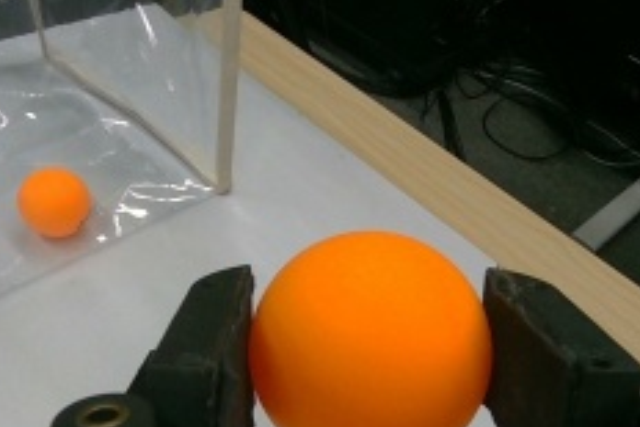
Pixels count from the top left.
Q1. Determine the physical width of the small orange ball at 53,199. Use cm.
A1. 3.7 cm

